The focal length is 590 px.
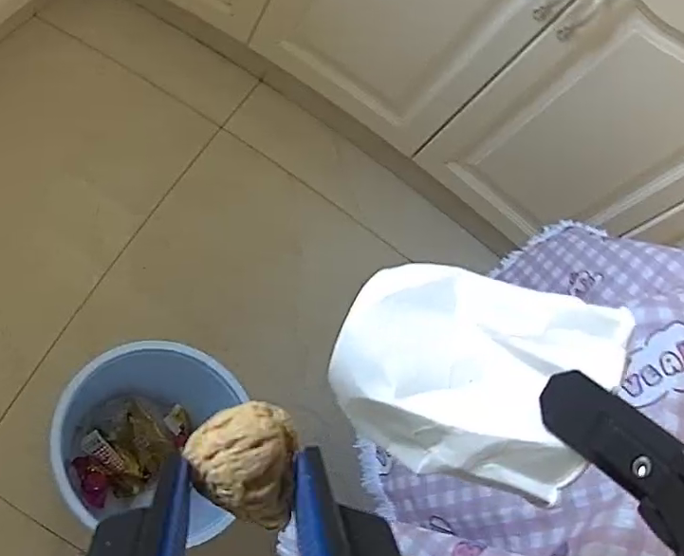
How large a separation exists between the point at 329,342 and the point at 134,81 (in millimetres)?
639

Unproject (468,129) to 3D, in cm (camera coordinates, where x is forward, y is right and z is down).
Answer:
(106.9, 24.5, -28.0)

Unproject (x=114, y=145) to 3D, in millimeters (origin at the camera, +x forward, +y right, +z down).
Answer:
(997, -410, -250)

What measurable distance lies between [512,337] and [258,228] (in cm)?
92.2

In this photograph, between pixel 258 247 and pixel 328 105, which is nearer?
pixel 258 247

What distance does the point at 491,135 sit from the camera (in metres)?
1.055

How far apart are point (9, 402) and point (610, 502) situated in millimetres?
804

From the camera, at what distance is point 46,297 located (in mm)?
848

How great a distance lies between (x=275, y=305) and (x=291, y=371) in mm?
121

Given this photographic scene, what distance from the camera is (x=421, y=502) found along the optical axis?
51.5cm

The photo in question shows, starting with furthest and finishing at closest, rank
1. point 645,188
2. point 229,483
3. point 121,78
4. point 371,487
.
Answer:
point 121,78, point 645,188, point 371,487, point 229,483

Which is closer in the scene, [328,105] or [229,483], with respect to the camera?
[229,483]

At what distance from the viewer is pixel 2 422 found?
74.7 cm

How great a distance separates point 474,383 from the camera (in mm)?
173

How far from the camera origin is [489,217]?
1.222 meters

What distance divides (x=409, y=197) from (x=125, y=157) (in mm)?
598

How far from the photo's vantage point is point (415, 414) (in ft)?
0.570

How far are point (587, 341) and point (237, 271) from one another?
2.895ft

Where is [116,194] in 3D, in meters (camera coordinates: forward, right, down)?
(0.965, -0.392, -0.153)

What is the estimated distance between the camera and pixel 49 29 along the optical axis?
102.2cm

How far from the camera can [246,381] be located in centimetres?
94.7

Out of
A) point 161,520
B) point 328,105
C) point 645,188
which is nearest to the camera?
point 161,520

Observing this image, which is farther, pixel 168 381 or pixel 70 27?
pixel 70 27
